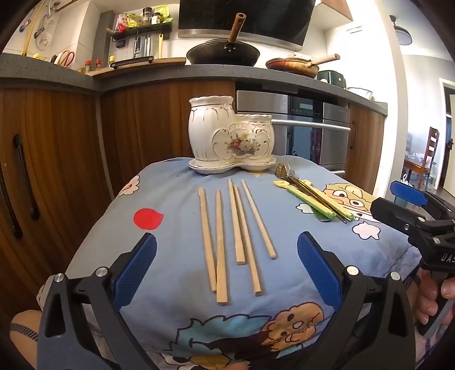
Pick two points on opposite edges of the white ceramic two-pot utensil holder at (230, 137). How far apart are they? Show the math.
Actual size ≈ 16.8 cm
Edges: (188, 136), (274, 131)
Apparent size = √((274 - 188)² + (136 - 131)²) = 86 px
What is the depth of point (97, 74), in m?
0.326
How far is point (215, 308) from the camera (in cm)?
9.8
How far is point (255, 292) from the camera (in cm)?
10.6
